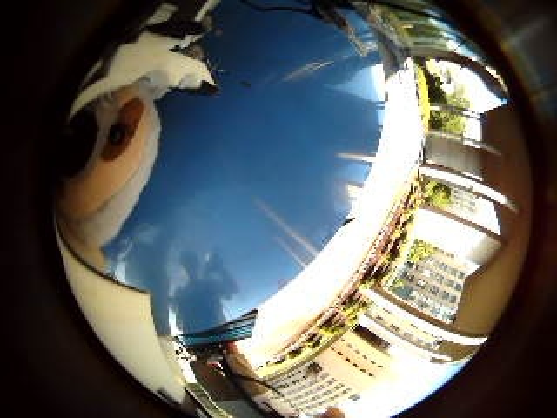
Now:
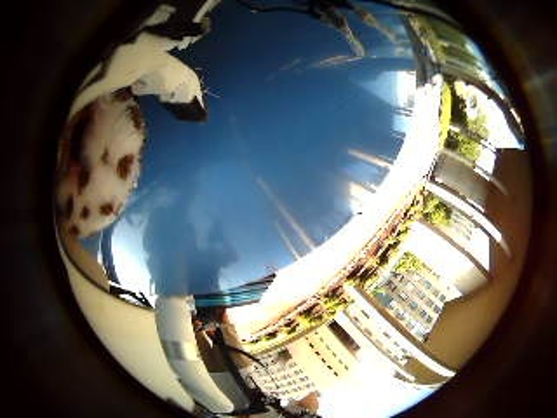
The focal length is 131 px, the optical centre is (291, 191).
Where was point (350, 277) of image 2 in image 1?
[364, 279]
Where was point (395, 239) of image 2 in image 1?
[402, 231]
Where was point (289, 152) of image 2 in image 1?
[174, 171]
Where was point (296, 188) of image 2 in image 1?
[208, 220]
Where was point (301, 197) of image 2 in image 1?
[224, 230]
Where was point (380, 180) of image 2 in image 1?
[362, 177]
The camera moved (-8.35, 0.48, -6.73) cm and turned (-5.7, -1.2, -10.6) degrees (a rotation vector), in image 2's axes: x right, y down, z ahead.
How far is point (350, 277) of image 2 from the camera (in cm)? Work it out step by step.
Match in image 1: (364, 279)
Lens distortion: too large to triangulate
Estimated depth ≈ 415.6 cm
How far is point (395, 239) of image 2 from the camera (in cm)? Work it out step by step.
Match in image 1: (402, 231)
Lens distortion: too large to triangulate
Estimated depth ≈ 459.1 cm
